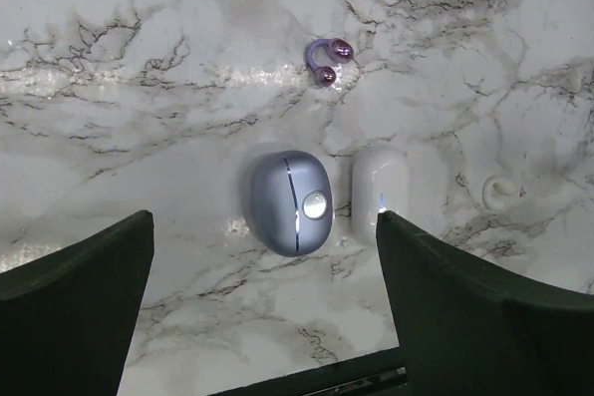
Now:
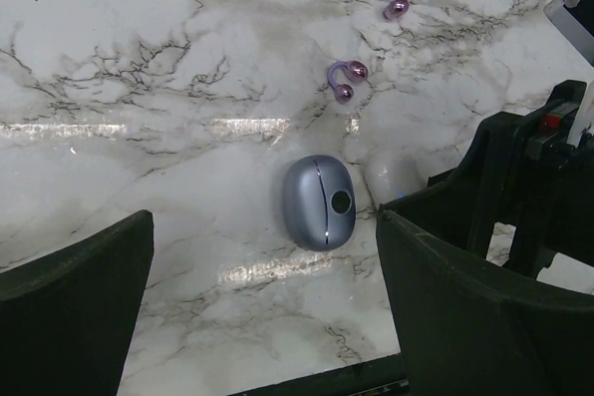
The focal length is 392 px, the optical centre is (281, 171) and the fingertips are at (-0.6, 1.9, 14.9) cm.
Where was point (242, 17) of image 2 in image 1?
out of view
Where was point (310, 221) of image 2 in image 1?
[280, 225]
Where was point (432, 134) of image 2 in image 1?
[428, 120]
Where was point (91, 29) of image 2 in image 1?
[17, 7]
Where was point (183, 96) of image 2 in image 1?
[134, 85]
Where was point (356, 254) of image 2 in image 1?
[334, 254]
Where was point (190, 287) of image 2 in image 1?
[150, 294]
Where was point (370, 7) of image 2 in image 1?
out of view
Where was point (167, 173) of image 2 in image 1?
[119, 173]
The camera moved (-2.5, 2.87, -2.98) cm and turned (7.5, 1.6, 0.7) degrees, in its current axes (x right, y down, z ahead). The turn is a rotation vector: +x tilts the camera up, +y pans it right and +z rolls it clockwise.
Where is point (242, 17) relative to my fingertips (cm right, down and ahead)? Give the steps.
In image 1: out of view, so can't triangulate
Depth: about 25.8 cm
Right of the camera = (x - centre x) * depth / focal length = (242 - 281) * 25.8 / 392 = -2.6 cm
Down from the camera = (y - centre y) * depth / focal length = (17 - 171) * 25.8 / 392 = -10.1 cm
From the fingertips = (right, down, depth) - fingertips = (-2.6, -10.1, 25.8) - (-0.6, 1.9, 14.9) = (-2.0, -12.0, 10.9) cm
If I closed now, would that point be between the fingertips? no
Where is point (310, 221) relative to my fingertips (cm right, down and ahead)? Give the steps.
In image 1: (280, 225)
Lens distortion: small
Corrected for the turn = (280, 225) rotated by (-7.5, -1.6, -0.7) degrees = (270, 279)
Shift in y = 279 - 221 = 58 px
Pixels from centre = 279 - 171 = 108 px
Depth = (focal length * move down - pixels from centre * move ahead) / shift = (392 * 2.87 - 108 * (-2.98)) / 58 = (1125.04 - (-321.84)) / 58 = 1446.88 / 58 = 24.9 cm
Right of the camera = (x - centre x) * depth / focal length = (310 - 281) * 24.9 / 392 = 1.8 cm
Down from the camera = (y - centre y) * depth / focal length = (221 - 171) * 24.9 / 392 = 3.2 cm
From the fingertips = (right, down, depth) - fingertips = (1.8, 3.2, 24.9) - (-0.6, 1.9, 14.9) = (2.4, 1.3, 10.0) cm
If I closed now, would that point be between the fingertips? no
